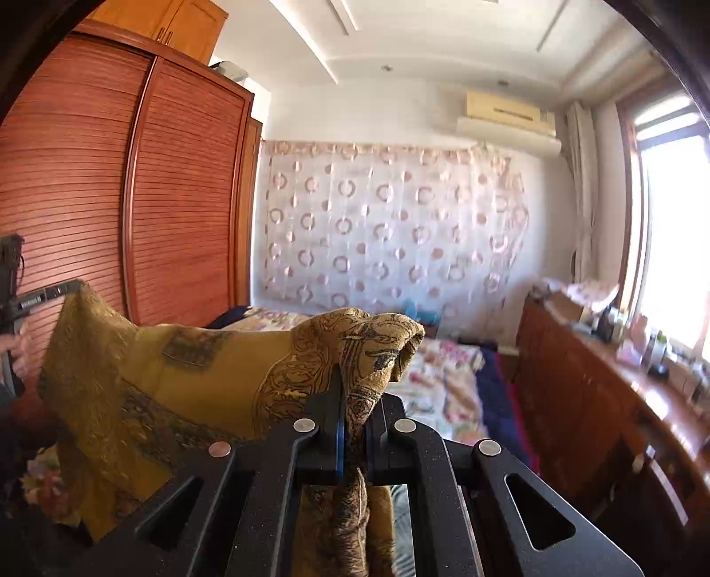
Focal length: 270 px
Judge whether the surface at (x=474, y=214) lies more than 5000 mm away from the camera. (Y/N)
N

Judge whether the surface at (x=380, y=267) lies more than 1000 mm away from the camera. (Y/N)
Y

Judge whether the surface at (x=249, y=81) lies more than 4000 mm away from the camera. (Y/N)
N

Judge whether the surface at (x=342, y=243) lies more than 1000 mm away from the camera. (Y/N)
Y

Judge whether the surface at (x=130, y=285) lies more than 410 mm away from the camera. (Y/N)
Y

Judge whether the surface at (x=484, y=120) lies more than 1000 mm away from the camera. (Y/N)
Y

